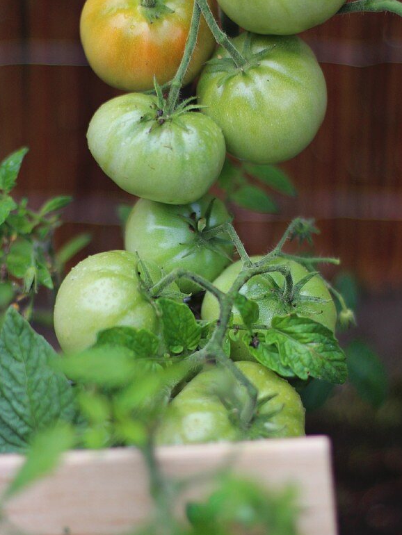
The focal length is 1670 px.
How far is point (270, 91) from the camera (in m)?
0.79
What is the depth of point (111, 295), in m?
0.77
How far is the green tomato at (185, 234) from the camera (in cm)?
81.0
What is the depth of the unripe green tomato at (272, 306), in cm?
78.2
